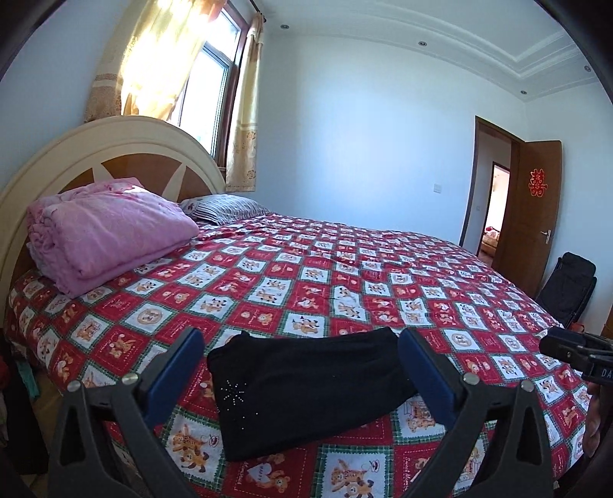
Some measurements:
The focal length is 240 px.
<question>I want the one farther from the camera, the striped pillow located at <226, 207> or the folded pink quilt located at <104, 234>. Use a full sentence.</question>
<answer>Of the striped pillow located at <226, 207> and the folded pink quilt located at <104, 234>, the one with the larger depth is the striped pillow.</answer>
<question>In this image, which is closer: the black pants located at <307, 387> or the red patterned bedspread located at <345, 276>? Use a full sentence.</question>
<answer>Between the black pants located at <307, 387> and the red patterned bedspread located at <345, 276>, the one closer to the camera is the black pants.</answer>
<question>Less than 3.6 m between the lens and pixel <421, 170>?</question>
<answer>yes</answer>
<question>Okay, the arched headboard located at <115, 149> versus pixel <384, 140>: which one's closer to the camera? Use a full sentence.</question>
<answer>In this photo, of the arched headboard located at <115, 149> and pixel <384, 140>, the one closer to the camera is the arched headboard located at <115, 149>.</answer>
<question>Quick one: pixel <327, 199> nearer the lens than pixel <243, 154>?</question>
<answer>no</answer>
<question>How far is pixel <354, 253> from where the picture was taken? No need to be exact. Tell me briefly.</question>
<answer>The z-distance from the camera to pixel <354, 253> is 0.94 m.</answer>
